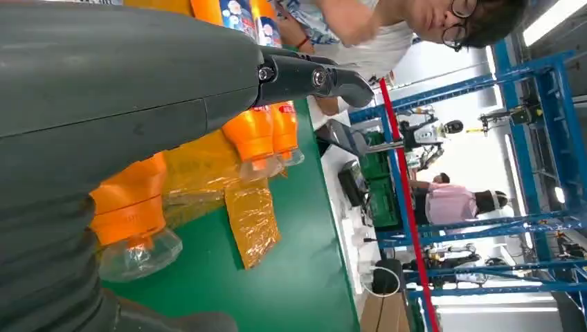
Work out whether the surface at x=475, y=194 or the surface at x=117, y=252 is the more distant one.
The surface at x=475, y=194
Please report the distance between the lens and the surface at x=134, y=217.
22.6 centimeters
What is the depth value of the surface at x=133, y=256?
22.8 centimeters
